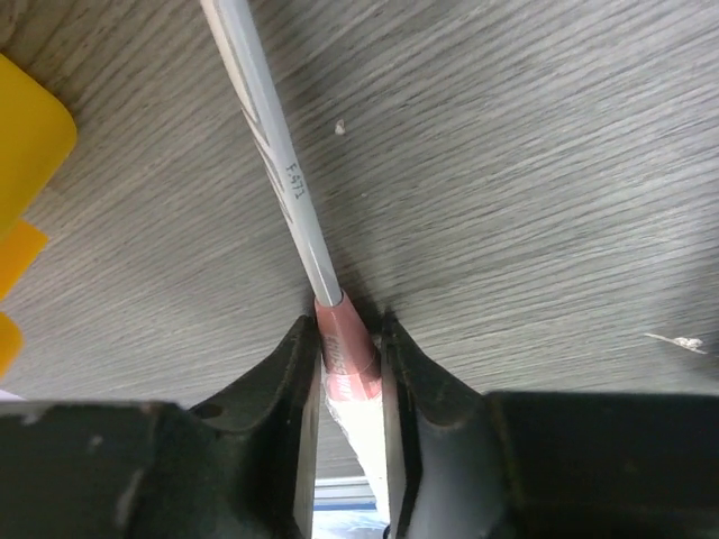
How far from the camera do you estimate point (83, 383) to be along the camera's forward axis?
0.225 metres

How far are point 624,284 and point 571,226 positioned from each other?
0.029 metres

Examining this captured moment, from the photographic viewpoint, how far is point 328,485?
1.063 ft

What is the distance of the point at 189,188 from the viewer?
11.1 cm

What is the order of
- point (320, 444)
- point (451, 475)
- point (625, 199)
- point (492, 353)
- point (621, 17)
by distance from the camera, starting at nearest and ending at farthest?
point (451, 475) → point (621, 17) → point (625, 199) → point (492, 353) → point (320, 444)

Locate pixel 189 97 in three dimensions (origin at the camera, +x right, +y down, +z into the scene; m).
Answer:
(-0.036, -0.036, 0.091)

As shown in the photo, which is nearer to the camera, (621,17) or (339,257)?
(621,17)

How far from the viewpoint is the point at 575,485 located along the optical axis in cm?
3.0

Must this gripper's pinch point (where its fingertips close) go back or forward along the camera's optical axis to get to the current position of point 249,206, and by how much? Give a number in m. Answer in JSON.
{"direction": "back", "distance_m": 0.036}

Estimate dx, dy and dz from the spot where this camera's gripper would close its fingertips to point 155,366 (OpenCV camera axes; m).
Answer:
(-0.089, 0.025, 0.049)

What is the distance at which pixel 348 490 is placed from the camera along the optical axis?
32.6 centimetres

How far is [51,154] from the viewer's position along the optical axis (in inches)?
3.49

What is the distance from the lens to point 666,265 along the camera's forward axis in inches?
4.43

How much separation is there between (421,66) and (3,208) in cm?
7.9

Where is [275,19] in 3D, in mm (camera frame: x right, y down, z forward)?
(-15, -45, 78)

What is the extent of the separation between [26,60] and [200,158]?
38 millimetres

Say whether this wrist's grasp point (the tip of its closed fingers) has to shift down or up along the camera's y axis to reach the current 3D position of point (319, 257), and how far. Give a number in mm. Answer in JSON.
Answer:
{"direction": "up", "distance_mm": 22}

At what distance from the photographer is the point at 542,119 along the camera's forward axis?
86 mm

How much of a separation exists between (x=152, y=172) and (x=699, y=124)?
0.389 ft

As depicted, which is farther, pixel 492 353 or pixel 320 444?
pixel 320 444

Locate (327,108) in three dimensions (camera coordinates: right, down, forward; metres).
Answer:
(-0.007, -0.033, 0.090)

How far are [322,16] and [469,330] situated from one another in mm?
104

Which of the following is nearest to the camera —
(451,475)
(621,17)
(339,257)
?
(451,475)

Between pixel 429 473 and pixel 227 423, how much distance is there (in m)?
0.029

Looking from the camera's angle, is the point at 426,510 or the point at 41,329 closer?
the point at 426,510

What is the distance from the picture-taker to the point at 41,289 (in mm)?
158

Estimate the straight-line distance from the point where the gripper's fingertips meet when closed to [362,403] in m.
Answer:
0.028
